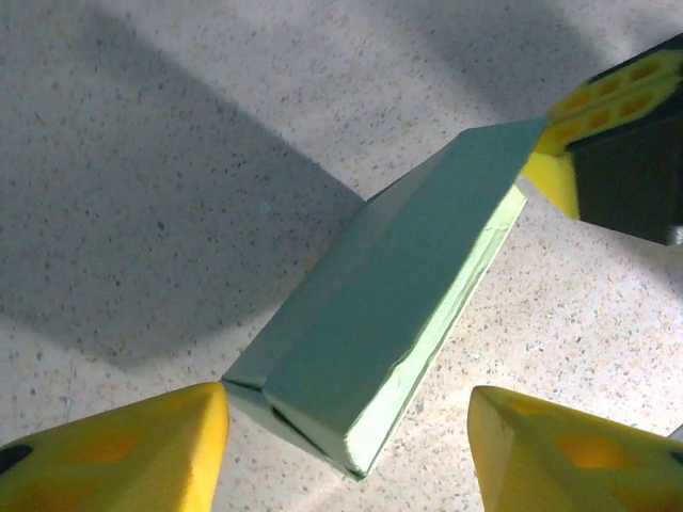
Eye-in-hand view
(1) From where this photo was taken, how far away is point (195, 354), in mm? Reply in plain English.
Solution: The camera is separated from point (195, 354) by 243 mm.
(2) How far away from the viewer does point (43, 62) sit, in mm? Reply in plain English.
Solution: In camera coordinates, point (43, 62) has a depth of 250 mm.
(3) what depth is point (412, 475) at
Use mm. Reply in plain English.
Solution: Point (412, 475) is at a depth of 261 mm.
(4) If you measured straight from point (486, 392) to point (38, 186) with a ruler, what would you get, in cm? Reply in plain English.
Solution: The distance of point (486, 392) from point (38, 186) is about 27 cm.
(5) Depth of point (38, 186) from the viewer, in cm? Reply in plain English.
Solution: Relative to the camera, point (38, 186) sits at a depth of 24 cm.
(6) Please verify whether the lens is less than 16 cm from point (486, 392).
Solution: yes
